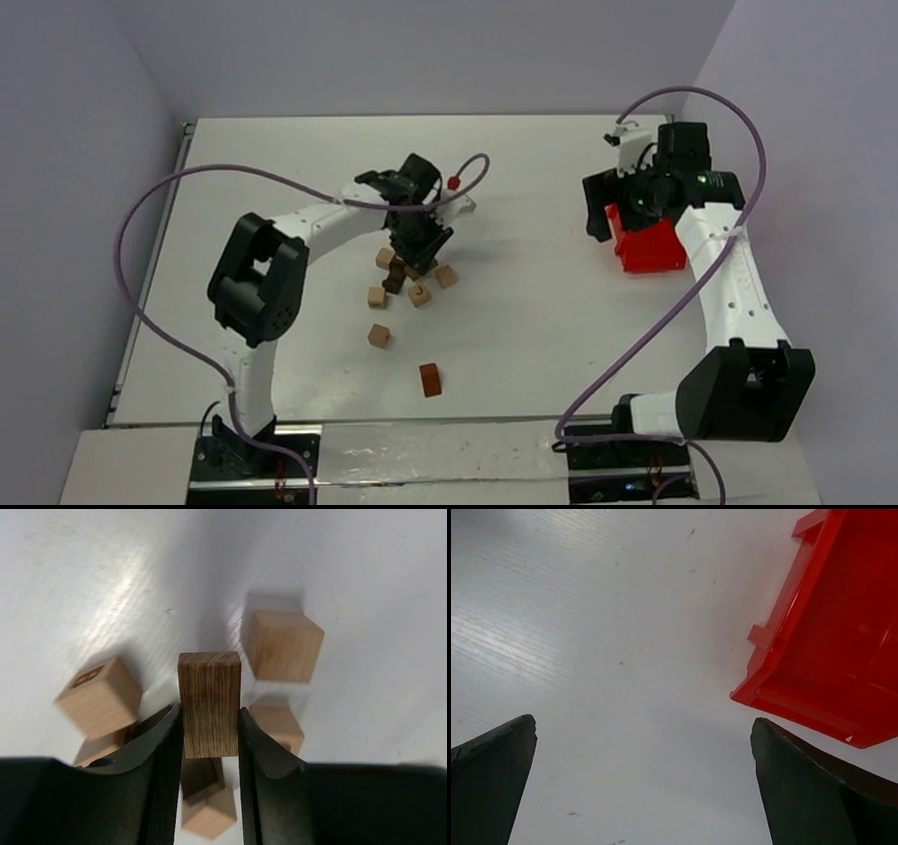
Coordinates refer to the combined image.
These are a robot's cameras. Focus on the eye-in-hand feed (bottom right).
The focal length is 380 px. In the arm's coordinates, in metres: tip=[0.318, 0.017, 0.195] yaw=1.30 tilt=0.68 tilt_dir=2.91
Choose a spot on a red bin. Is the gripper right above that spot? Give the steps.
Red bin: pixel (865, 613)
Where the gripper would land: (659, 657)
Error right in the picture ≈ 0.173 m
Error up in the picture ≈ 0.039 m
Picture right, in the arm's axes = (cos(yaw), sin(yaw)) = (cos(1.30), sin(1.30)) = (0.267, 0.964)
Picture up, in the arm's axes = (-sin(yaw), cos(yaw)) = (-0.964, 0.267)
Move = error right × picture right + error up × picture up = 0.173 × (0.267, 0.964) + 0.039 × (-0.964, 0.267) = (0.009, 0.177) m
Target = tip + move = (0.318, 0.017) + (0.009, 0.177) = (0.327, 0.194) m
Distance to move = √(0.009² + 0.177²) = 0.177 m
Lined up (within 0.02 m)? 0.177 ≥ 0.02, so no
